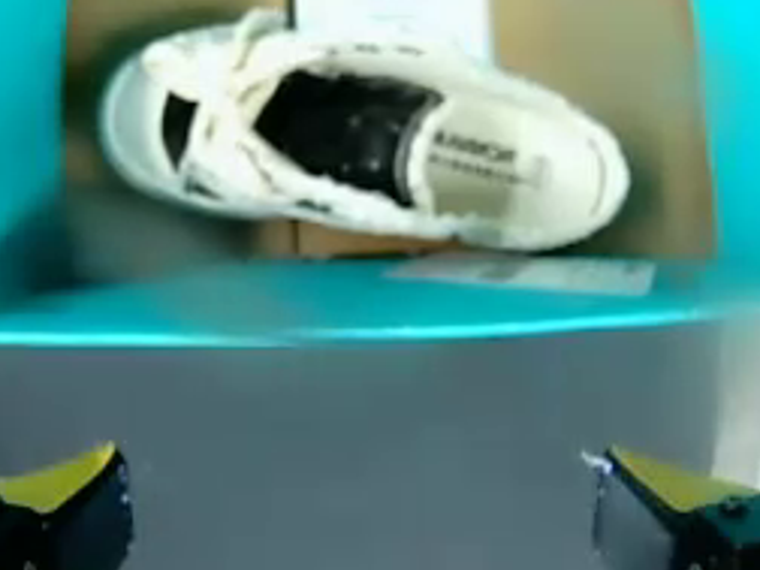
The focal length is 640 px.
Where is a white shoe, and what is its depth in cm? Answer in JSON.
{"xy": [257, 119], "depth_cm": 27.8}
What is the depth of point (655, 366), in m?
0.349
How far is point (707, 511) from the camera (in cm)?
7.6
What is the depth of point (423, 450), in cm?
34.9
